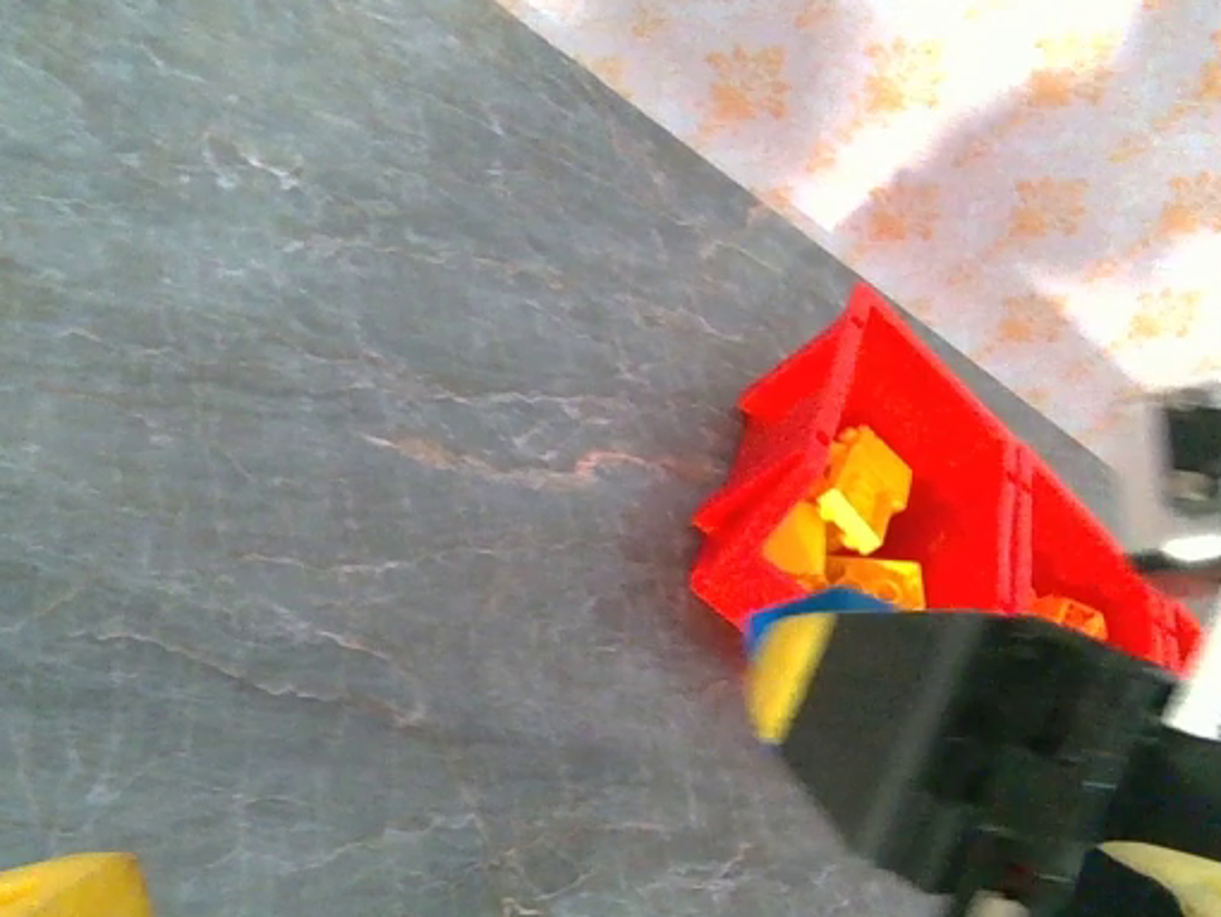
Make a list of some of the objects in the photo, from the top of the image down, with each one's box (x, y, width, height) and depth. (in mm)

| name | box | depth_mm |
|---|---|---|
| red plastic bin | [692, 287, 340, 338] | 453 |
| yellow toy block | [816, 426, 96, 129] | 431 |
| yellow toy block | [764, 503, 62, 81] | 393 |

